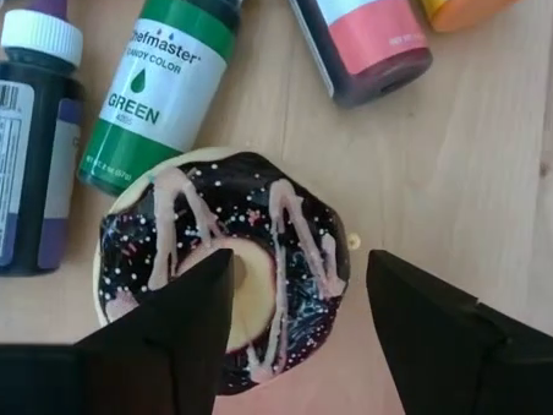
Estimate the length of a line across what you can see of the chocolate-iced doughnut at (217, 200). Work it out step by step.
Actual size ≈ 7.1 cm
Opposite edges: (118, 200), (330, 329)
Size in the image = sqrt((330 - 118)^2 + (329 - 200)^2) = 248 px
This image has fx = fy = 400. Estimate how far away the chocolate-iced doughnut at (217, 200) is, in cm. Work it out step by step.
Distance from the camera = focal length * actual size / size in the image = 400 * 7.1 / 248 = 11.5 cm
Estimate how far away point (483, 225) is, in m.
0.147
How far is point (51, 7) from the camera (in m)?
0.150
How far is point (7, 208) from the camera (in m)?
0.138
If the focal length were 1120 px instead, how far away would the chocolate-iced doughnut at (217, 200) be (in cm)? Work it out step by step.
Distance from the camera = focal length * actual size / size in the image = 1120 * 7.1 / 248 = 32.1 cm
